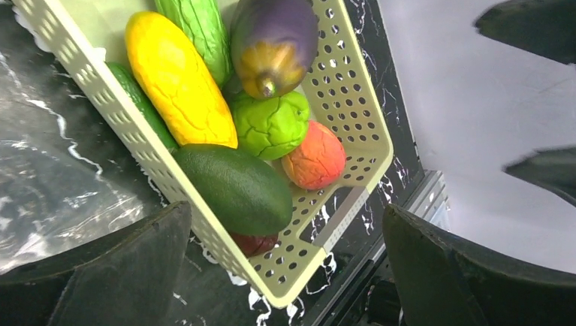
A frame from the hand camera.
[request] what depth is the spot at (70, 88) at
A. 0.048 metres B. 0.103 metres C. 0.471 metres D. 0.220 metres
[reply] D
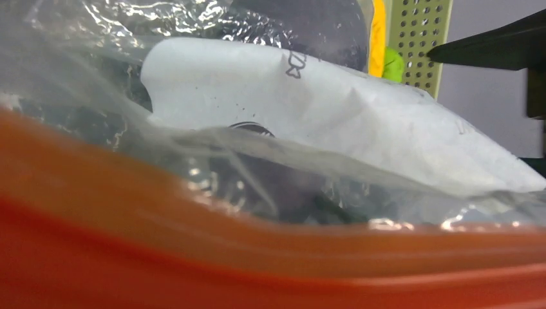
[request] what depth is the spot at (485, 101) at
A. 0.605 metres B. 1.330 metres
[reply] A
